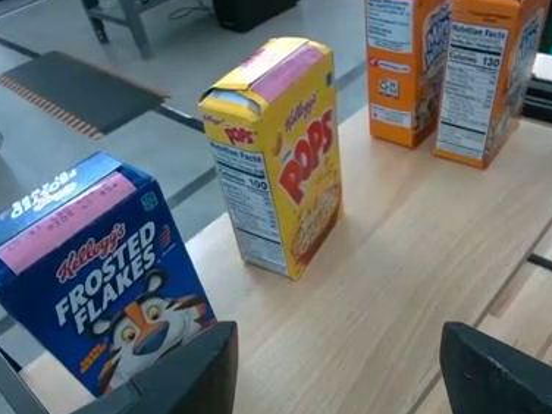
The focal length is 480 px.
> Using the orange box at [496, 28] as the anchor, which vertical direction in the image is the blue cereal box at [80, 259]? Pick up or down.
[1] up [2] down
2
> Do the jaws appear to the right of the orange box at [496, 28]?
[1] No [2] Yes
1
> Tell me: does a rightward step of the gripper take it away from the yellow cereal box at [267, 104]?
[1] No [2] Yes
2
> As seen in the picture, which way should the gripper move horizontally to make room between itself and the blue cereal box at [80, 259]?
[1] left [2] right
2
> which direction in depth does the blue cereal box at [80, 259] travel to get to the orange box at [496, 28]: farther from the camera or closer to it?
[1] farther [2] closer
1
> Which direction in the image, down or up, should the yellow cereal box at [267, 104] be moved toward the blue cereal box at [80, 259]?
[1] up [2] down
2
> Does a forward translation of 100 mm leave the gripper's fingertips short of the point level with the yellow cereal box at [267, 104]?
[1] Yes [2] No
1
